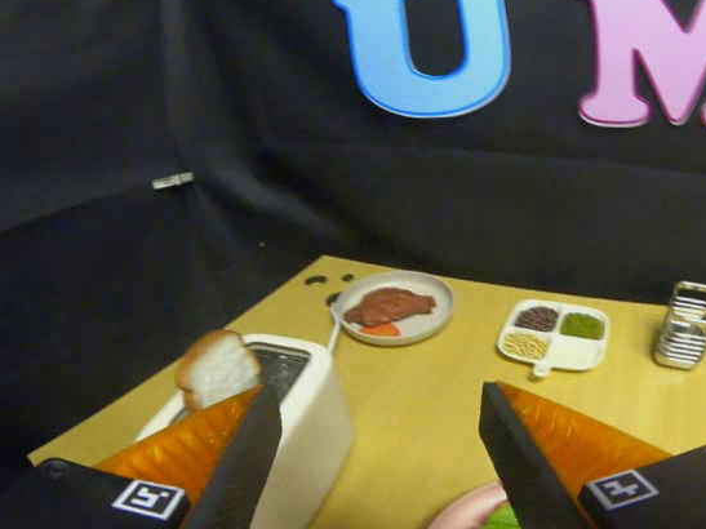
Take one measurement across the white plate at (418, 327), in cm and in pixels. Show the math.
True size ≈ 20.8 cm
Edges: (332, 308), (452, 308)
Apparent size = 452 - 332 = 120 px
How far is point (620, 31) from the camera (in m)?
0.52
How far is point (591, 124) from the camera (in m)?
0.61
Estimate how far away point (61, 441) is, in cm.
38.3
